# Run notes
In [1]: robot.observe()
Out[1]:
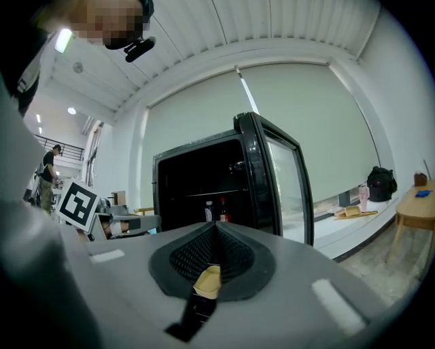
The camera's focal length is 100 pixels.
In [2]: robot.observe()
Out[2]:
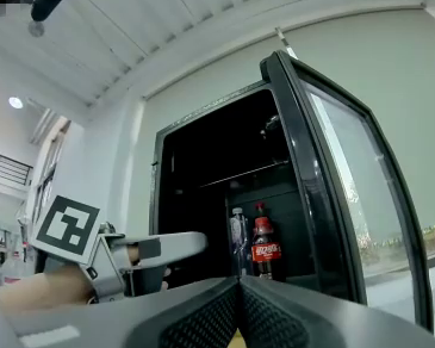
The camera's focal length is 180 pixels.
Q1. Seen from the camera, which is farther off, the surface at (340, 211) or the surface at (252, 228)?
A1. the surface at (252, 228)

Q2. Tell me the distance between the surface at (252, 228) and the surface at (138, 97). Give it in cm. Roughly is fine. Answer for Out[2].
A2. 250 centimetres

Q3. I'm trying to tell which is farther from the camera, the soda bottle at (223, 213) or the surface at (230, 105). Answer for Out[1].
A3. the surface at (230, 105)

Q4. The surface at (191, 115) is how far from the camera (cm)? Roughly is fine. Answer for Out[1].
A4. 133 centimetres

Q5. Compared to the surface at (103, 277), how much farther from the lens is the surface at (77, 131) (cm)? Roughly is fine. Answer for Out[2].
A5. 265 centimetres

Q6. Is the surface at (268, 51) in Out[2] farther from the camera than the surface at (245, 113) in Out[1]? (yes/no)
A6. yes

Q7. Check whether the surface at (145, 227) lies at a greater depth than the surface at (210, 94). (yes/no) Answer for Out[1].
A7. no

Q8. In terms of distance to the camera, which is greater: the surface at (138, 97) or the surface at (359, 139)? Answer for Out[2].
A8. the surface at (138, 97)

